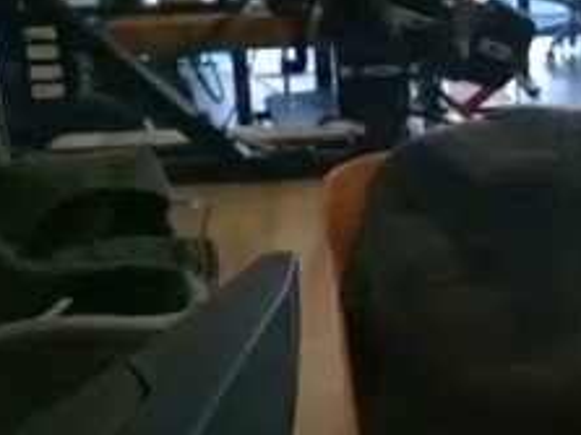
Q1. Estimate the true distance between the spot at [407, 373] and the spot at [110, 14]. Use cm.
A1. 172.0

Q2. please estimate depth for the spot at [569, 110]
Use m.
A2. 0.337

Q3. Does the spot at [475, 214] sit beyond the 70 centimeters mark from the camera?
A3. no

